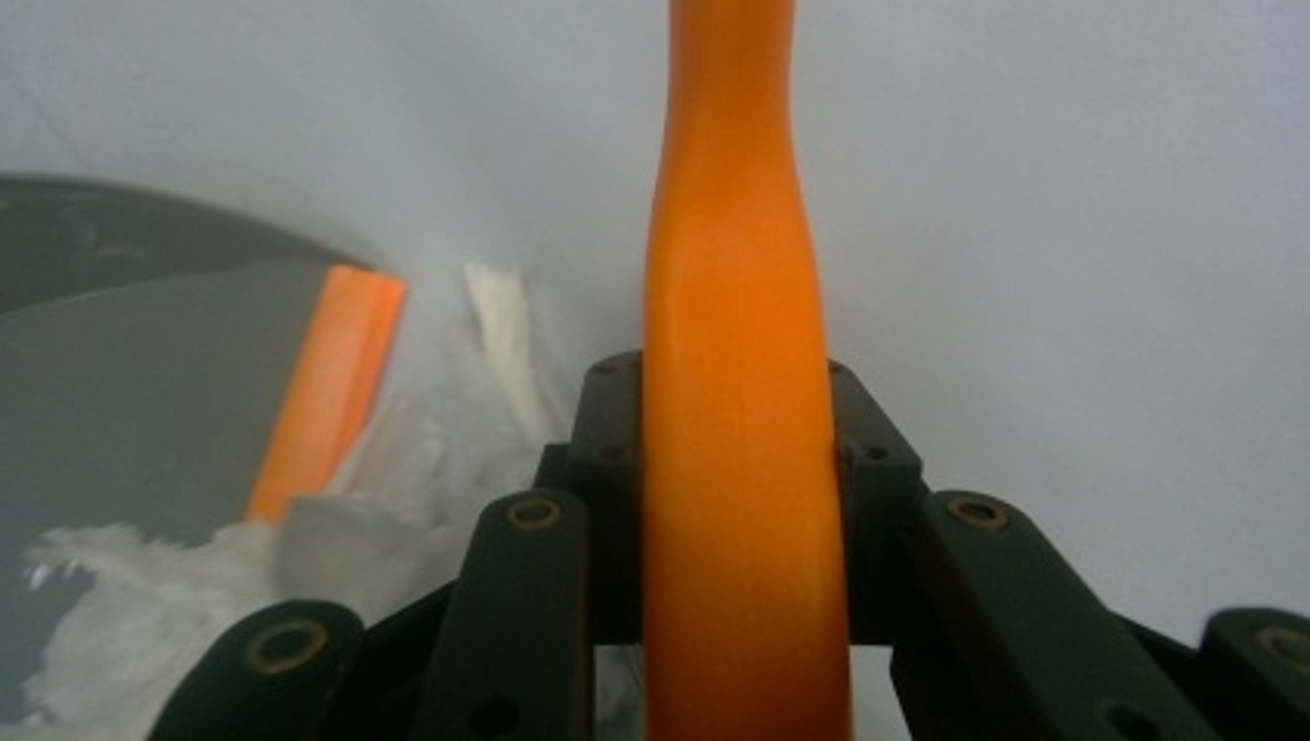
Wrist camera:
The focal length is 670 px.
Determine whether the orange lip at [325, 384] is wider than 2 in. Nope
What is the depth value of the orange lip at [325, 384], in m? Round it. Roughly 0.16 m from the viewpoint.
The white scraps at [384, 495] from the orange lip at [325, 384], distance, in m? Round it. Somewhere around 0.03 m.
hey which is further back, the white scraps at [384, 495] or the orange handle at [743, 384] The white scraps is further away.
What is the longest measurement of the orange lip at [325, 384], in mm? Somewhere around 53 mm.
